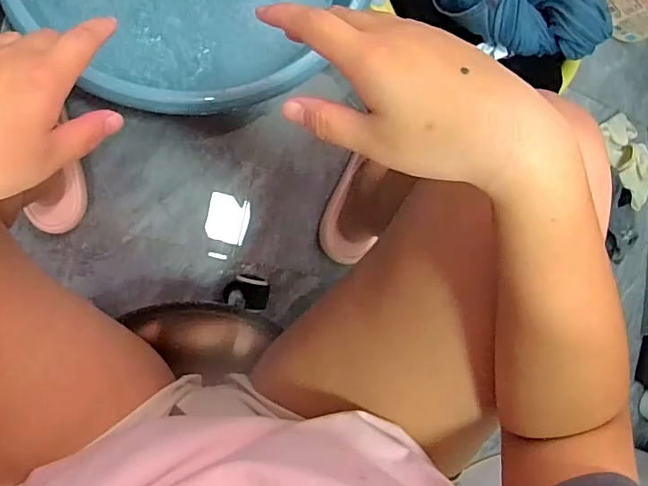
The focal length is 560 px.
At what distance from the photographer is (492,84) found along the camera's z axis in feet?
0.784

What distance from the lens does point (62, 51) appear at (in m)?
0.235

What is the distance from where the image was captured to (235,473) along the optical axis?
0.929 feet

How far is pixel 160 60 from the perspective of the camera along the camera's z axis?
0.623m

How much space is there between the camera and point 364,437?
0.371 m

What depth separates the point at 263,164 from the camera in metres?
0.761

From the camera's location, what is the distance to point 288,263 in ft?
2.550

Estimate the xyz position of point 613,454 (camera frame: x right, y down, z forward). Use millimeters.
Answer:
(192, 130, 299)

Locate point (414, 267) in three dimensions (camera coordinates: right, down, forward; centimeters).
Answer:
(6.3, 1.7, 38.3)

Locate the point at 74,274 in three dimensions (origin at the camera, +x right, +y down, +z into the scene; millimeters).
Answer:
(-336, 45, 701)

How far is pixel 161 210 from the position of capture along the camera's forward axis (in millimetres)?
728

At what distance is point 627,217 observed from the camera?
932 mm
